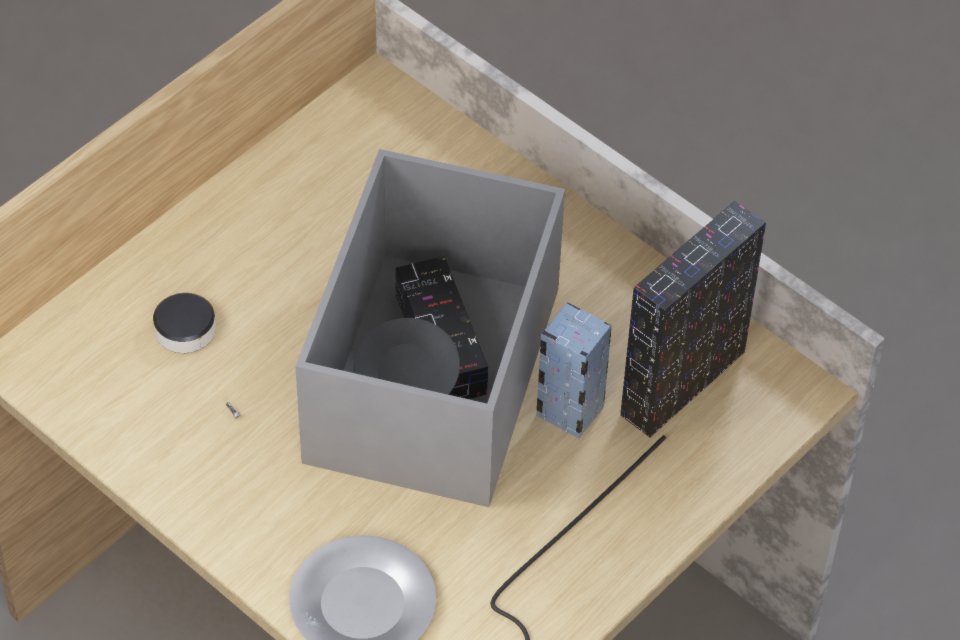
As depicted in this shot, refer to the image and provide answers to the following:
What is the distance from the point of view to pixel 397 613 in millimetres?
3401

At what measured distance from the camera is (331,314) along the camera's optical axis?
347.1 cm

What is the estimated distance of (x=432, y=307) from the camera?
362.2cm

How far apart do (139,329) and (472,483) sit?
543 mm

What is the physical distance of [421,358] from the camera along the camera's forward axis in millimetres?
3559

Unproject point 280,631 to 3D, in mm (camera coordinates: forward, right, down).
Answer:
(3387, -255, 398)

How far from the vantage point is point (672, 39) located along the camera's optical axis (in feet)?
16.231

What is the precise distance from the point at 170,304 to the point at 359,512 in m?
0.416

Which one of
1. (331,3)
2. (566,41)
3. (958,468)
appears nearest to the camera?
(331,3)

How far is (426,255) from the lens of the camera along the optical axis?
373.2 centimetres

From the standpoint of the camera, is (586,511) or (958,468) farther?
(958,468)

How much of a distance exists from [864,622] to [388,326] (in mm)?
1070

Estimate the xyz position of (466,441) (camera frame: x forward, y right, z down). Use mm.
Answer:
(3399, -17, 156)

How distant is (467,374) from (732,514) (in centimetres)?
40.0

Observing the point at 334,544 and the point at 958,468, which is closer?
the point at 334,544

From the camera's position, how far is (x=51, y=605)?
164.68 inches

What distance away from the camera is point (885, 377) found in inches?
176.48

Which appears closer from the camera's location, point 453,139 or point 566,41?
point 453,139

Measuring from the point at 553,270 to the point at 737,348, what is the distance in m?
0.275

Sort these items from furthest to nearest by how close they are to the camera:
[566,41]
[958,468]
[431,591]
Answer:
1. [566,41]
2. [958,468]
3. [431,591]

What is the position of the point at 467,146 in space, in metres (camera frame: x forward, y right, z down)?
(3.888, -0.018, -0.255)

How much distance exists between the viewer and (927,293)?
15.071 ft

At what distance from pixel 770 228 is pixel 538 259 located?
1274 mm
